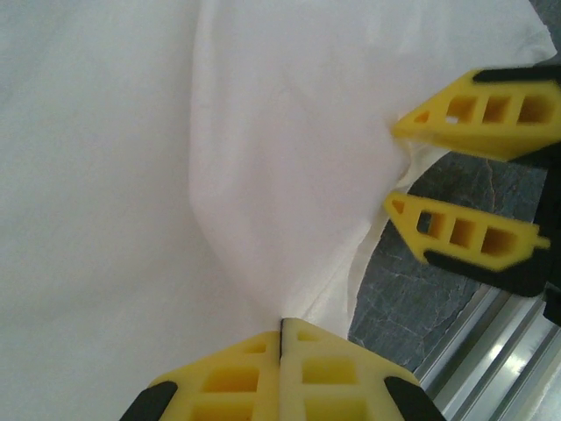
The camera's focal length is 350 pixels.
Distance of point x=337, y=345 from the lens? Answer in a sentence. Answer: The range from the camera to point x=337, y=345 is 7.7 cm.
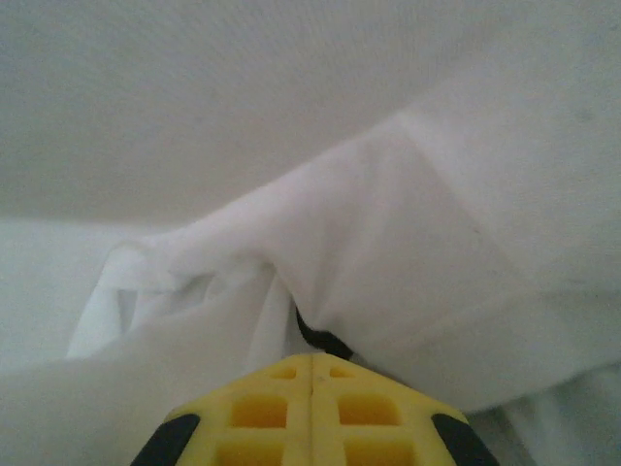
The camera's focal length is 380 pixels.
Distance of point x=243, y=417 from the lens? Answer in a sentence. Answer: The range from the camera to point x=243, y=417 is 7.2 cm.
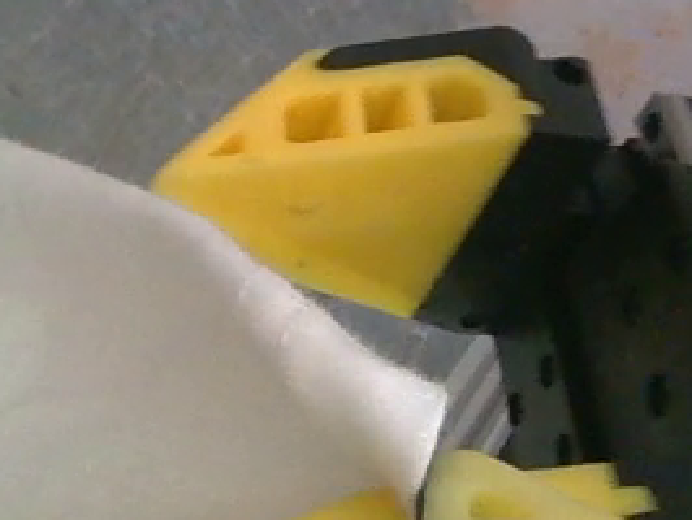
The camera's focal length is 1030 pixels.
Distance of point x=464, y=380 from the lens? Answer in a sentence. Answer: The range from the camera to point x=464, y=380 is 55.0 cm.
